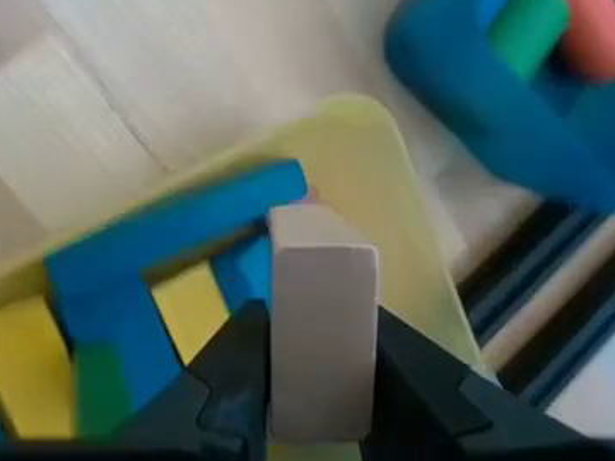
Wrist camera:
**Question:** Of the plain wood block at pixel (323, 328) and the yellow tray at pixel (388, 166), which has the smaller depth? Answer in a sentence.
**Answer:** Comparing the plain wood block at pixel (323, 328) and the yellow tray at pixel (388, 166), the smaller distance from the camera belongs to the plain wood block.

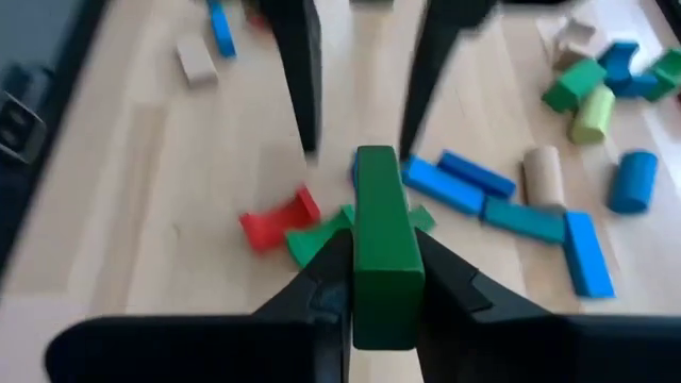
**Question:** Of the green bar at pixel (379, 213) and the red block at pixel (279, 221), which has the smaller depth? Answer in a sentence.
**Answer:** Comparing the green bar at pixel (379, 213) and the red block at pixel (279, 221), the smaller distance from the camera belongs to the green bar.

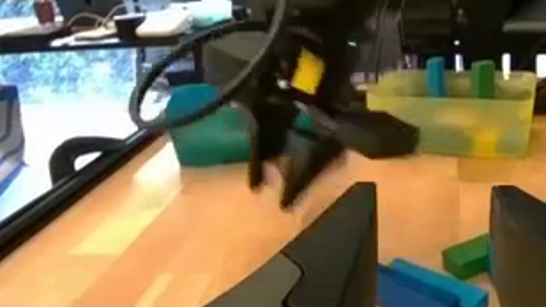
**Question:** Of point (515, 60) and point (295, 138), which has the smaller depth? Answer in a sentence.
**Answer:** Comparing point (515, 60) and point (295, 138), the smaller distance from the camera belongs to point (295, 138).

